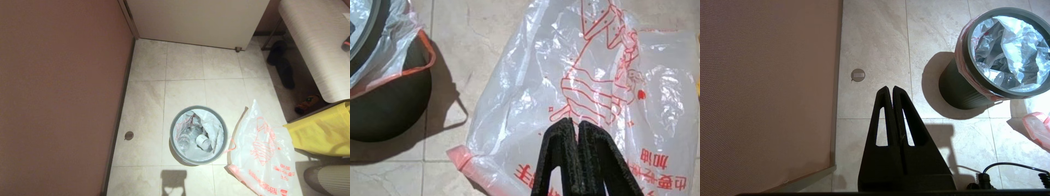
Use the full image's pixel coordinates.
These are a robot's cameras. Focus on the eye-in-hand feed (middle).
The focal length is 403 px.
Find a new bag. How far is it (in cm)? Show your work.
Pixel: (594, 66)
Endpoints: (506, 45), (696, 150)
Apparent span = √((696 − 506)² + (150 − 45)²) = 217 px
True span ≈ 32.9 cm
Distance from the camera = focal length × true span ÷ apparent span = 403 × 32.9 ÷ 217 = 61.1 cm
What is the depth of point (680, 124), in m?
0.59
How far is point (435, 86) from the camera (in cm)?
70.4
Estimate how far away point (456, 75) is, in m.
0.71
